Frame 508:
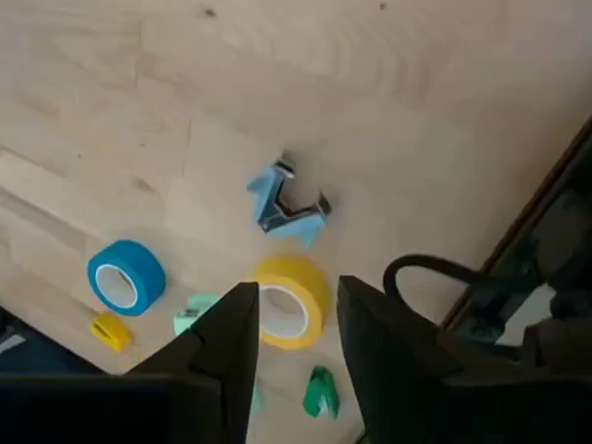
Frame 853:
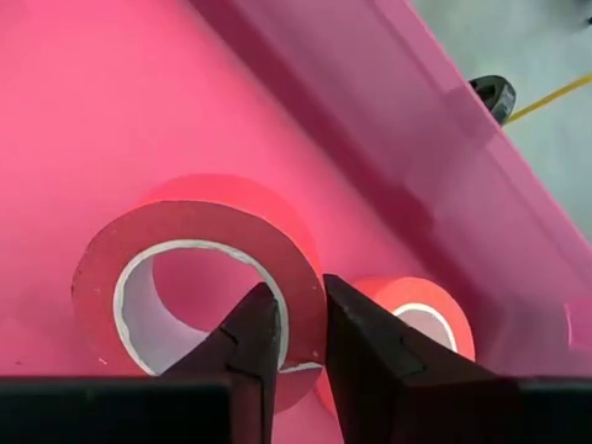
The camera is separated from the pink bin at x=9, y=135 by 0.114 meters.
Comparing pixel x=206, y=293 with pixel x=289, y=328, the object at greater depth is pixel x=206, y=293.
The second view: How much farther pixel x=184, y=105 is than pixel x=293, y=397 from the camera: 0.047 meters.
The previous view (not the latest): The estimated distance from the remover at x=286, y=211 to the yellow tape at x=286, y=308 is 0.086 meters.
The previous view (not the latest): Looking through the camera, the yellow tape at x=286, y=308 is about 0.291 meters away.
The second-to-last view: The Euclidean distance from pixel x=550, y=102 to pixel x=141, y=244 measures 0.284 meters.
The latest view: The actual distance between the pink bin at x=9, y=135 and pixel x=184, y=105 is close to 0.058 meters.
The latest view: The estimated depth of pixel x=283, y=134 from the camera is 0.163 meters.
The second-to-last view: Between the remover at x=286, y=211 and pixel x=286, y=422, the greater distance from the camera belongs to pixel x=286, y=422.
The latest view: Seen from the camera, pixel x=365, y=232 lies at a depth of 0.177 meters.
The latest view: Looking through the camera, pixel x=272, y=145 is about 0.160 meters away.
